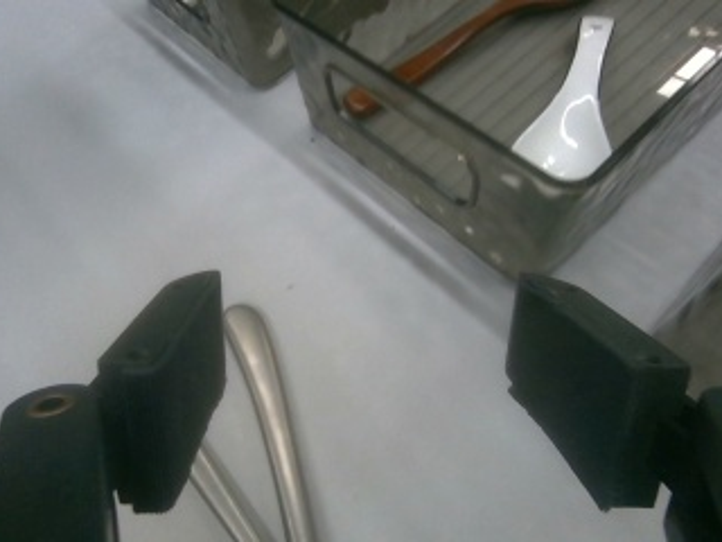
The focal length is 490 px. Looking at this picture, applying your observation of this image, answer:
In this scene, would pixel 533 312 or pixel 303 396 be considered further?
pixel 303 396

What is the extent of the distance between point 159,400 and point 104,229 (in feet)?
0.74

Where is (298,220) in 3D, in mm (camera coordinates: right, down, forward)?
(-31, -25, 244)

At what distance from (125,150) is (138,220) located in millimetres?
55

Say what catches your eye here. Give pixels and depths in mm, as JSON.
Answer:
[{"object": "knife handle", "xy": [267, 396], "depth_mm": 206}]

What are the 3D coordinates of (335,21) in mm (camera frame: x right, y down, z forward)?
(-13, -122, 239)

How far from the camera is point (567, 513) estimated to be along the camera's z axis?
17.7 centimetres

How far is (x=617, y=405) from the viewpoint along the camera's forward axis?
0.07 meters

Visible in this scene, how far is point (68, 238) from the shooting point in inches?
10.13

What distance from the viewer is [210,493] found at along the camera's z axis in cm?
18.9

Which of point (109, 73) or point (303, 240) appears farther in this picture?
point (109, 73)

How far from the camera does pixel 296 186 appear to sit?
0.834 feet

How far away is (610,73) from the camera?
0.851ft

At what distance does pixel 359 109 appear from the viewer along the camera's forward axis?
0.858 feet

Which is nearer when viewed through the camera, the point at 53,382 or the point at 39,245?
the point at 53,382

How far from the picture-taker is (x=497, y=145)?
157 millimetres

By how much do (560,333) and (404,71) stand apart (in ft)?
0.71

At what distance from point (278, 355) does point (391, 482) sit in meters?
0.07
